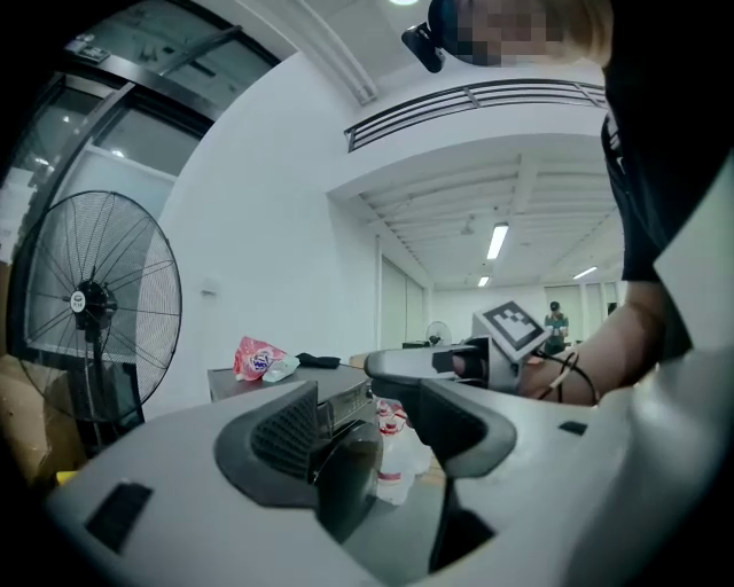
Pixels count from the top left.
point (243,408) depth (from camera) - 6.2 centimeters
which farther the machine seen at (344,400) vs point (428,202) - Point (428,202)
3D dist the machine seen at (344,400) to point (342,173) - 198.9 centimeters
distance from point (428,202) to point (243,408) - 258.5 centimeters
